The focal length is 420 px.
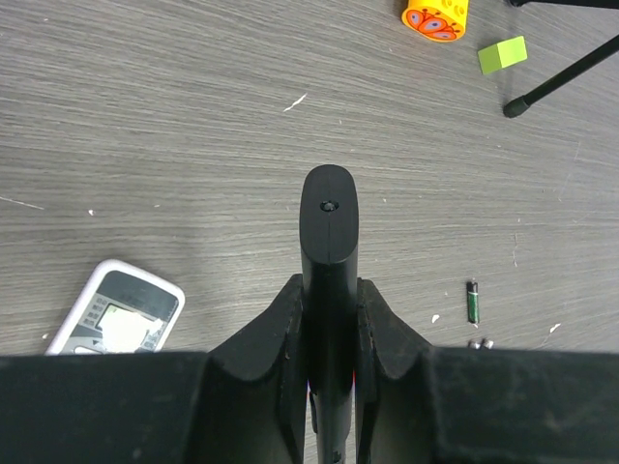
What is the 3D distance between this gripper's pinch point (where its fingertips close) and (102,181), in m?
0.17

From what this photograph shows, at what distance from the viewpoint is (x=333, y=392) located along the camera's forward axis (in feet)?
0.40

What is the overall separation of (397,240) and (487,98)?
198 millimetres

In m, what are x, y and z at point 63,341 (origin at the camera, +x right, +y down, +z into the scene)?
(-0.131, 0.059, 0.231)

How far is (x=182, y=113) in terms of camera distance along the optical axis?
0.902ft

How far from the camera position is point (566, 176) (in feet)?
1.73

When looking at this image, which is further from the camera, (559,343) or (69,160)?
(559,343)

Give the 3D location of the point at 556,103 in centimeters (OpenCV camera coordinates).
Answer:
(31.4, -16.3, 50.8)

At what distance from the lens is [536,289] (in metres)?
0.50

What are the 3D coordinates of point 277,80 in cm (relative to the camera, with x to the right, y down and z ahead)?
(-2.3, -11.1, 30.9)

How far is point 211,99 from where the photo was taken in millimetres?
284

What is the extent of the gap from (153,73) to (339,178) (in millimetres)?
203

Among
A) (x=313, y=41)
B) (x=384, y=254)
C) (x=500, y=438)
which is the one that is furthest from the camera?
(x=384, y=254)

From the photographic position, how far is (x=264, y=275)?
308 mm

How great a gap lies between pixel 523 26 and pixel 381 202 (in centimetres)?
30.1

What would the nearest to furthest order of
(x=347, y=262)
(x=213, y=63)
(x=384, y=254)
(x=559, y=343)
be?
1. (x=347, y=262)
2. (x=213, y=63)
3. (x=384, y=254)
4. (x=559, y=343)

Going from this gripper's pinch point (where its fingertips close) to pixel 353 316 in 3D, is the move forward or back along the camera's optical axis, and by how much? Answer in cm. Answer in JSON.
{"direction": "back", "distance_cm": 4.6}

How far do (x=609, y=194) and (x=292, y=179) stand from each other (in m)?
0.54

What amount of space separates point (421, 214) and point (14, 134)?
30.8 centimetres

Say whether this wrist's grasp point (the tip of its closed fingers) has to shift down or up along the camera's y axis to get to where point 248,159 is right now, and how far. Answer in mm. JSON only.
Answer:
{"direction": "up", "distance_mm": 70}

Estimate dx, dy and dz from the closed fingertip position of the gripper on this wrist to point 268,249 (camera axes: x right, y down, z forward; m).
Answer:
(-0.036, -0.006, 0.159)

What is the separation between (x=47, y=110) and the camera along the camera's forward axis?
238 mm

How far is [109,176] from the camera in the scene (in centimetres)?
25.4

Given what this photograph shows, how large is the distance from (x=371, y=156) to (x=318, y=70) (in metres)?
0.08

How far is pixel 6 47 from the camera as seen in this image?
0.747 ft

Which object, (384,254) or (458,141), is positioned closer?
(384,254)
